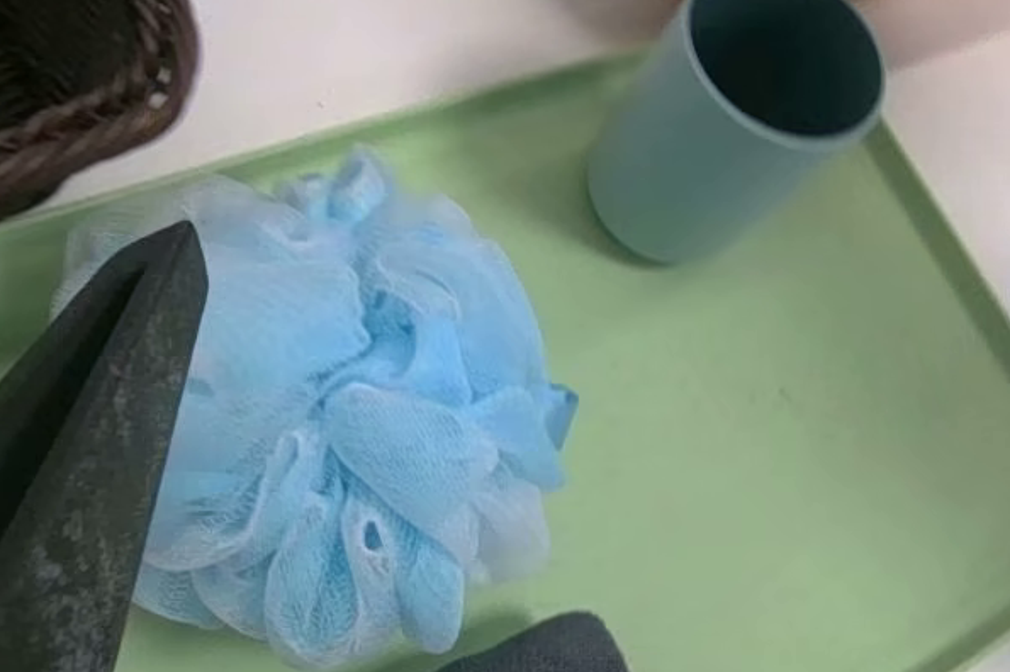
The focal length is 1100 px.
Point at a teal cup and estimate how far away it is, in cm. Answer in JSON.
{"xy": [671, 158], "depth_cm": 36.2}
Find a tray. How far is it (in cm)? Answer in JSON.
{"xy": [822, 515], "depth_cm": 40.1}
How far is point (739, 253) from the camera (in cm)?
44.0
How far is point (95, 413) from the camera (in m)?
0.090
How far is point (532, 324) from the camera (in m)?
0.305
